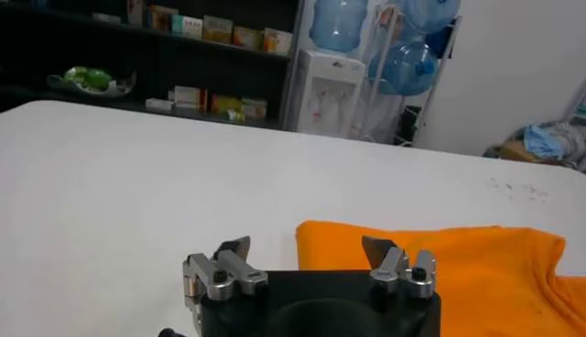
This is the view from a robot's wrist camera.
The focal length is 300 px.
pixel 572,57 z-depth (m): 2.05
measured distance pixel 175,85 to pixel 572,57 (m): 2.64
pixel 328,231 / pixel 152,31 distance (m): 1.50
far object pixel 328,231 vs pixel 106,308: pixel 328,231
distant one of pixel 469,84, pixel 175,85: pixel 469,84
